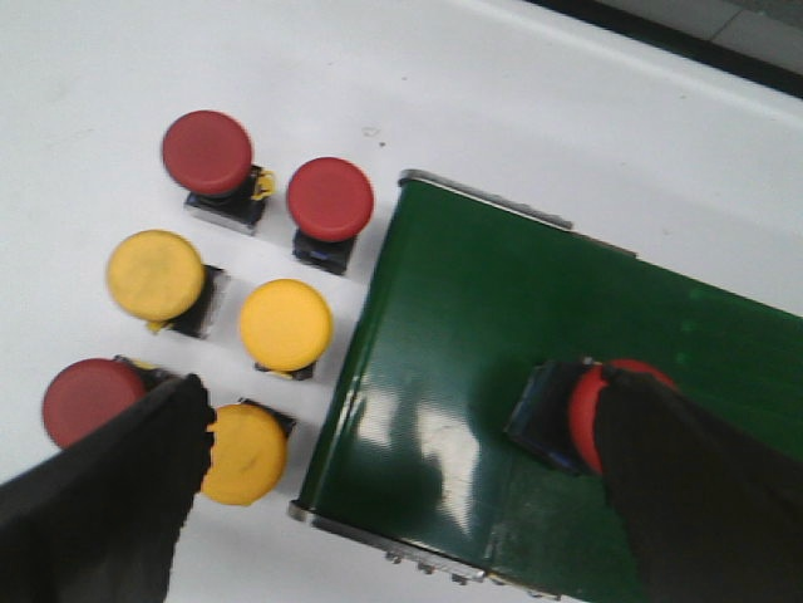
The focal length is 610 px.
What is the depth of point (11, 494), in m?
0.07
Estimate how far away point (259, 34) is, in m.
0.36
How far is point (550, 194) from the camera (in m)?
0.36
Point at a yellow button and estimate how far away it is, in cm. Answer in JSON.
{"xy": [154, 270], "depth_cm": 25.1}
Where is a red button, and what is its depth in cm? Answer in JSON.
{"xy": [330, 195], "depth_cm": 26.5}
